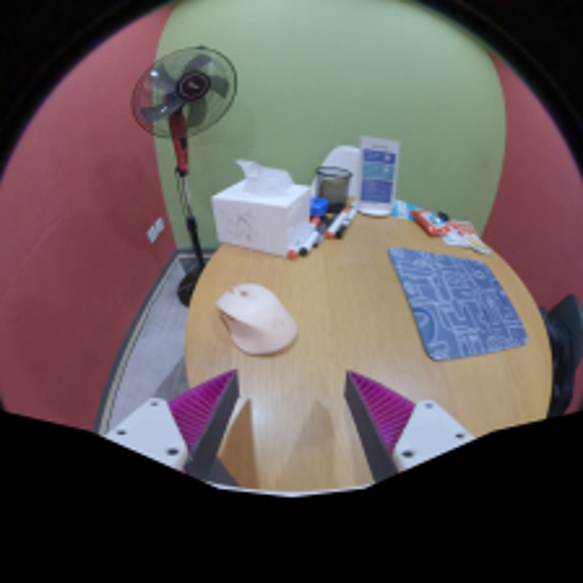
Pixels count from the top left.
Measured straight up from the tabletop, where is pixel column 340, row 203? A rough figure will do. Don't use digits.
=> Three centimetres
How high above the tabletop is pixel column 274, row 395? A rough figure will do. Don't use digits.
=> Zero centimetres
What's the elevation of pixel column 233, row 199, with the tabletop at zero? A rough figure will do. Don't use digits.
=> Nine centimetres
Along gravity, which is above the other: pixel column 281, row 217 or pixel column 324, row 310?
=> Pixel column 281, row 217
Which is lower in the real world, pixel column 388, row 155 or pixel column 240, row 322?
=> Pixel column 240, row 322
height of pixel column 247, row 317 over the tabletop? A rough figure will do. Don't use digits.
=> Four centimetres
